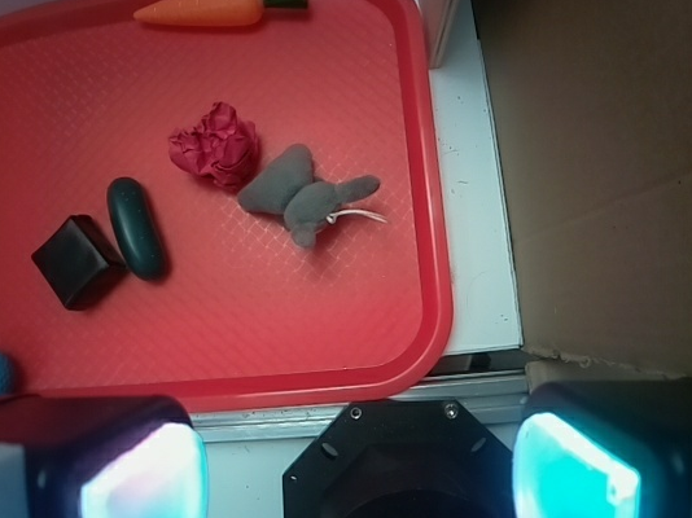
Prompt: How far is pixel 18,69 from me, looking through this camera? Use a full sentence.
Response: The image puts pixel 18,69 at a depth of 32 centimetres.

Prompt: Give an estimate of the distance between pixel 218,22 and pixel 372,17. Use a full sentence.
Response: Pixel 218,22 and pixel 372,17 are 11 centimetres apart.

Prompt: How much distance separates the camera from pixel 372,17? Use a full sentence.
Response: Pixel 372,17 sits 32 centimetres from the camera.

